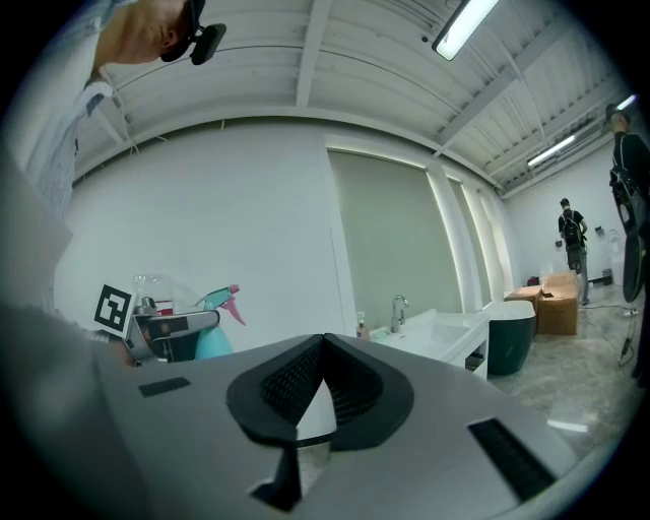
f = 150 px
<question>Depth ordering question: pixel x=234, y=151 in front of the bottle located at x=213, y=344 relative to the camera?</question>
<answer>No</answer>
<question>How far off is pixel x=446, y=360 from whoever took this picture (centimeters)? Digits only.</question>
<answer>52.5</answer>
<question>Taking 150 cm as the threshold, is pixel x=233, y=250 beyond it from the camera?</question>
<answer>No</answer>
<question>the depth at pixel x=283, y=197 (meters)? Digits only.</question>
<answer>1.030</answer>
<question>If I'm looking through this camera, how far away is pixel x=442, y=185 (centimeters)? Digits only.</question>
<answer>173.0</answer>
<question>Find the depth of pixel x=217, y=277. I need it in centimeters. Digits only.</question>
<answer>81.3</answer>
